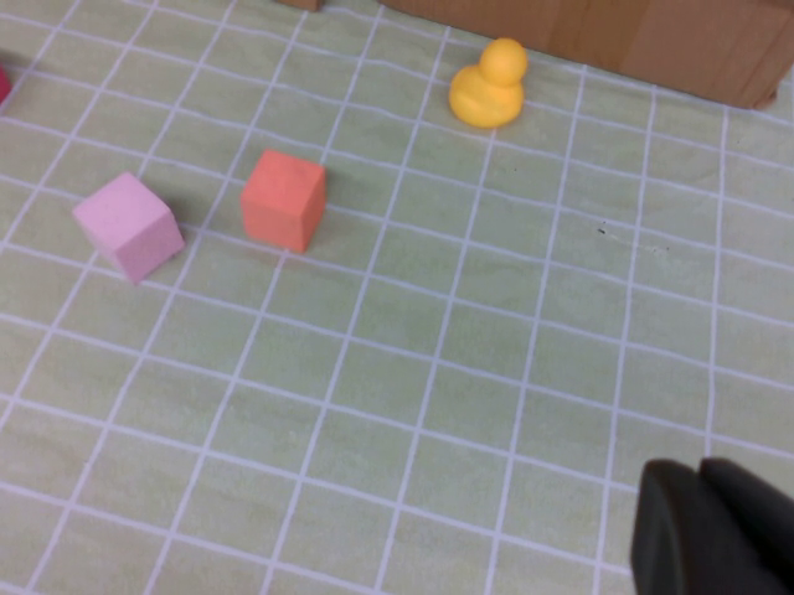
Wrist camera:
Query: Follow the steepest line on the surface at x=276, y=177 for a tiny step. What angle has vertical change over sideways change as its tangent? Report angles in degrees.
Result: approx. 2 deg
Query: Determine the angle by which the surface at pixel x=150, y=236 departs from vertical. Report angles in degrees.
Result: approx. 3 deg
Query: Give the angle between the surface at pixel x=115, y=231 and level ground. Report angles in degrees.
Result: approx. 6 deg
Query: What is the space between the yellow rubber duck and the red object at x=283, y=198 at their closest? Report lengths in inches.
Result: approx. 4.3 inches
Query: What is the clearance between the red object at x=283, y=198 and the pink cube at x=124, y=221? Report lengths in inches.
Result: approx. 1.3 inches
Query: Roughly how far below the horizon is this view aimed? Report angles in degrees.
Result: approx. 59 deg
